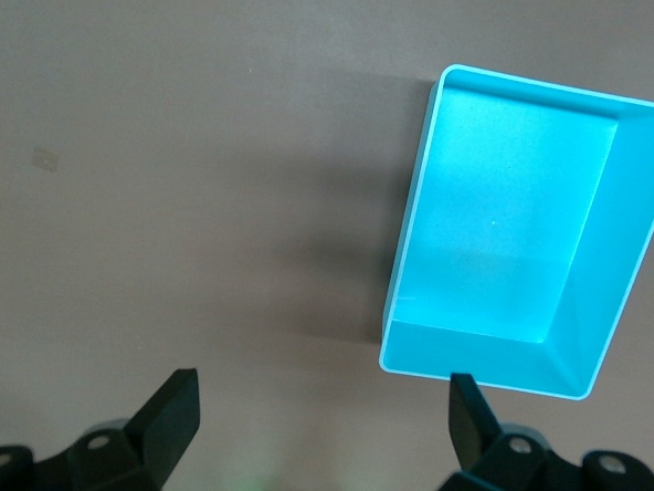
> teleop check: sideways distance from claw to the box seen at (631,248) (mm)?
right by 299
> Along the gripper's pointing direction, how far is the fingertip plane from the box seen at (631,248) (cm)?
27.6
